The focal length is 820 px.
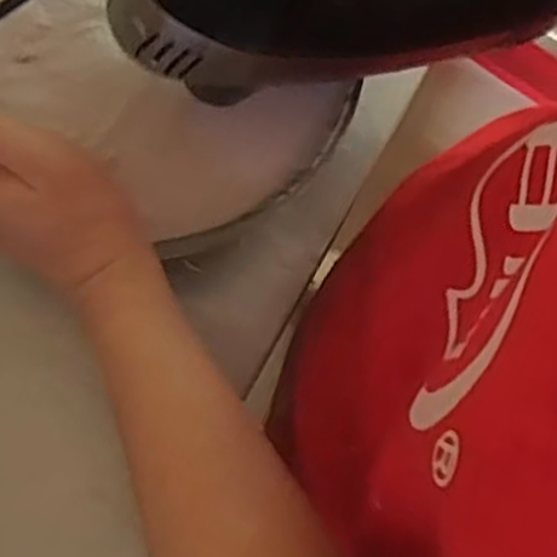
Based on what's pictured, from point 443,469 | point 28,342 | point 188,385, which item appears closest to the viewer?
point 443,469

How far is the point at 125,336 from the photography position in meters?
0.33

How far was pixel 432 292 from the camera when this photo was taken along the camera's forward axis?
1.116 ft

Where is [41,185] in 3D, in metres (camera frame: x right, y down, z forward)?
(-0.094, -0.037, 0.318)

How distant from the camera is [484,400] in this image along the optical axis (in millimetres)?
236

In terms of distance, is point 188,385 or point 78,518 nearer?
point 188,385

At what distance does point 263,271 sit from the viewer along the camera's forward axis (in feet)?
1.79

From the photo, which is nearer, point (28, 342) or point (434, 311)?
point (434, 311)

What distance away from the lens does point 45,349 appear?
0.52m

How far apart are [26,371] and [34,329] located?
1.04 inches

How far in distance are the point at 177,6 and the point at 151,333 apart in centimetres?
13.6

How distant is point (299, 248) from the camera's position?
1.804ft

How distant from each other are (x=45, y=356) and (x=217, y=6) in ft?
0.91

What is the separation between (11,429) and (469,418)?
0.36 metres

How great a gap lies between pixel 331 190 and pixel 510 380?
0.34 m

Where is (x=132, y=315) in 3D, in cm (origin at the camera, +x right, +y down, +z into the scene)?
(-5.9, 1.5, 33.3)

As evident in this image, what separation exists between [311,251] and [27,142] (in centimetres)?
26.7

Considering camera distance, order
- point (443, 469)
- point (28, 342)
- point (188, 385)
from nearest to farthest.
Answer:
point (443, 469) < point (188, 385) < point (28, 342)

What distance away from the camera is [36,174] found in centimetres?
31.8

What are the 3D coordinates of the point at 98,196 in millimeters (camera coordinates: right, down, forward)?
(-74, -33, 332)

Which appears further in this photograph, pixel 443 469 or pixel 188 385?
pixel 188 385

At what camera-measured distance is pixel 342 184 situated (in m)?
0.56

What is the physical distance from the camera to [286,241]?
547 millimetres
